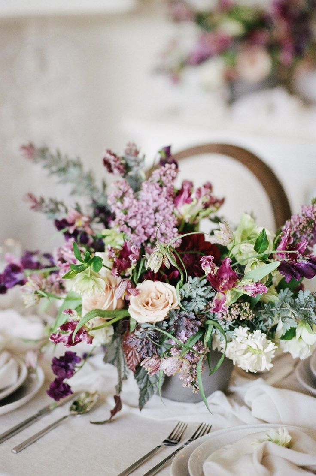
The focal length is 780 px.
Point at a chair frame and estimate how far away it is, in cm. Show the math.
Pixel: (255, 170)
Endpoints: (199, 145), (290, 207)
Size in pixels = √((290 - 199)² + (207 - 145)²) = 110 px
Physical size ≈ 24.2 cm
Distance from the camera = focal length · physical size / size in pixels = 780 · 24.2 / 110 = 171.6 cm
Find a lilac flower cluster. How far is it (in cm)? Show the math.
Pixel: (147, 208)
Endpoints: (132, 242), (167, 164)
Size in pixels = √((167 - 132)² + (242 - 164)²) = 85 px
Physical size ≈ 12.7 cm
Distance from the camera = focal length · physical size / size in pixels = 780 · 12.7 / 85 = 116.5 cm
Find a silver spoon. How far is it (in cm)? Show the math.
Pixel: (74, 410)
Endpoints: (12, 451), (98, 393)
Size in pixels = √((98 - 12)² + (451 - 393)²) = 104 px
Physical size ≈ 15.9 cm
Distance from the camera = focal length · physical size / size in pixels = 780 · 15.9 / 104 = 119.2 cm
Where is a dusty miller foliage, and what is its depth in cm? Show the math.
Pixel: (69, 177)
Endpoints: (31, 157), (105, 205)
Size in pixels = √((105 - 31)² + (205 - 157)²) = 88 px
Physical size ≈ 14.8 cm
Distance from the camera = focal length · physical size / size in pixels = 780 · 14.8 / 88 = 131.2 cm
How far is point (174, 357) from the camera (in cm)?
106.3
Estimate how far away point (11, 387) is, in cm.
121.2
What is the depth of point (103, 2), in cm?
234.2
